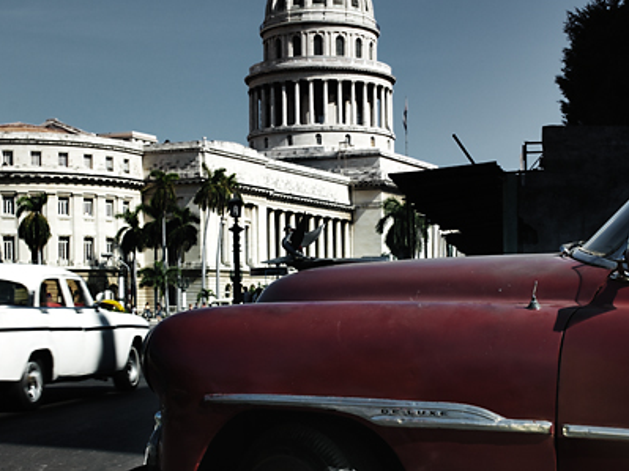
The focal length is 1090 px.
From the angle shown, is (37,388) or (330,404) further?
(37,388)

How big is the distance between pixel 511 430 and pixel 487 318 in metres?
0.37

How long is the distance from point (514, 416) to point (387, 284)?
0.84 metres

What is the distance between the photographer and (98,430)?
10.6 m

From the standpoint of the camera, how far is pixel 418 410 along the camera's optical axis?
3.43 m

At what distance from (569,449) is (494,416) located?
26 cm

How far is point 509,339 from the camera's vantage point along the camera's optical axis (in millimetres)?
3343

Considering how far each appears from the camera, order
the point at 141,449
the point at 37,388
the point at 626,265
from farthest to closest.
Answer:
the point at 37,388, the point at 141,449, the point at 626,265

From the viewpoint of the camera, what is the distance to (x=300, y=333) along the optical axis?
3.75 meters

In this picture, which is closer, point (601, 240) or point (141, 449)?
point (601, 240)

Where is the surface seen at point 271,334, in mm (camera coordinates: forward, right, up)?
(3802, -146, -349)

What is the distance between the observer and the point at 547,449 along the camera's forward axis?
10.5 feet

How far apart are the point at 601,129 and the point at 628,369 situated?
77.4 feet

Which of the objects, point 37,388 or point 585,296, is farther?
point 37,388

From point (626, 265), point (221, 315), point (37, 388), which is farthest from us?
point (37, 388)

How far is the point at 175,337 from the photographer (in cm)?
402

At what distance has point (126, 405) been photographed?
524 inches

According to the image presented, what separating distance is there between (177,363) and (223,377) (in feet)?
0.72

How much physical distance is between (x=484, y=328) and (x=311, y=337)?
2.07 ft

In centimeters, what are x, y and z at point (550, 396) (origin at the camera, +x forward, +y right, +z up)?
(322, 71, -49)

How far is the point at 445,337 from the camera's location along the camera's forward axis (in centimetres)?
347

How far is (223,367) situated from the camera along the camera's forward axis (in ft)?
12.6

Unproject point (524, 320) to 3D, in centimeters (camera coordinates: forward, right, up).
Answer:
(336, 66, -27)
